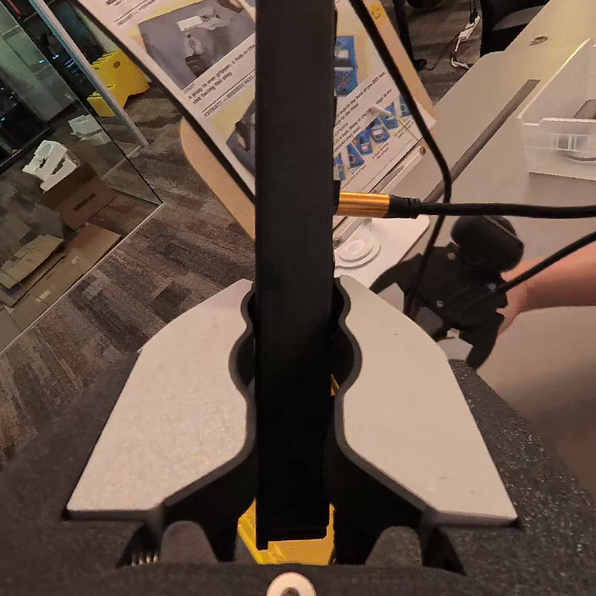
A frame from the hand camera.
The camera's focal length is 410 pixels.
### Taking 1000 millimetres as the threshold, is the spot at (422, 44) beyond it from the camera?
Yes.

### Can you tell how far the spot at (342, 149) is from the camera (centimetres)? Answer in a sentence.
The spot at (342, 149) lies at roughly 54.0 centimetres from the camera.

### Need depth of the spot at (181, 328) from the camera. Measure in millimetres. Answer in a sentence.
In camera coordinates, the spot at (181, 328) has a depth of 102 millimetres.

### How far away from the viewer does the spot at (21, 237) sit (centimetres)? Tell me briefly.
The spot at (21, 237) sits 375.3 centimetres from the camera.

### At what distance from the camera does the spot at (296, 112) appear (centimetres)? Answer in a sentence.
Measured from the camera, the spot at (296, 112) is 10.8 centimetres away.

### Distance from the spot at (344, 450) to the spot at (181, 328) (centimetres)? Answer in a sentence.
The direct distance between the spot at (181, 328) and the spot at (344, 450) works out to 5.2 centimetres.

